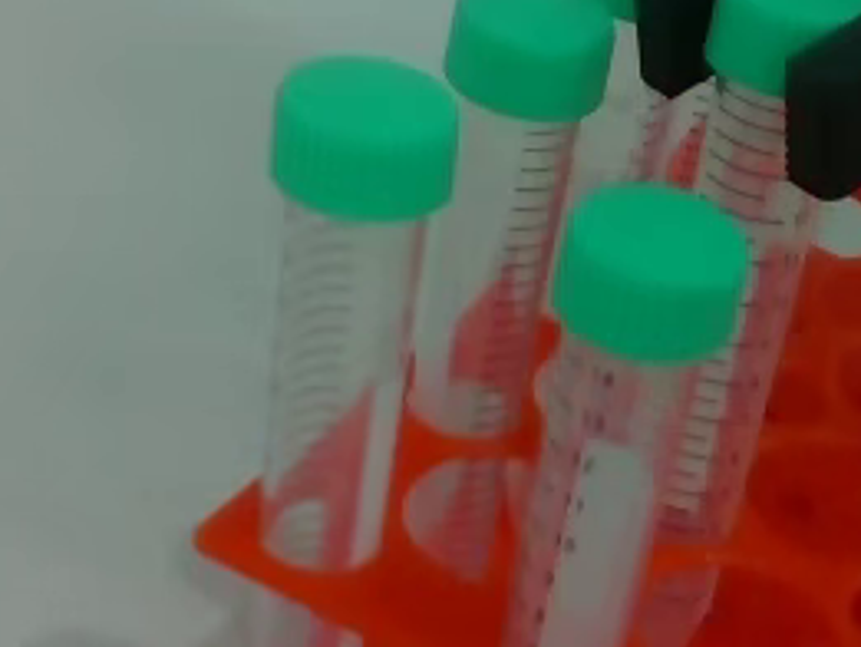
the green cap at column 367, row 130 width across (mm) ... 20
